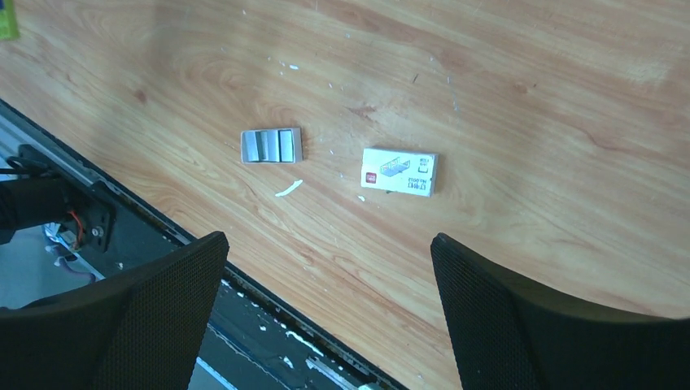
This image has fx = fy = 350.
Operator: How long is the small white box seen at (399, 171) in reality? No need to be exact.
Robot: Somewhere around 5 cm.
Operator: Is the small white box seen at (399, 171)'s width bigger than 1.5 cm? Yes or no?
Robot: yes
